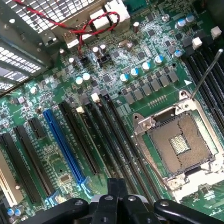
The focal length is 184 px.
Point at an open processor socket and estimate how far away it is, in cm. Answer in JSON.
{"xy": [179, 144], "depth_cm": 20.1}
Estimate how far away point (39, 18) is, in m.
0.158
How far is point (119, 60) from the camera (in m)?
0.207
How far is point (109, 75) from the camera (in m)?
0.209
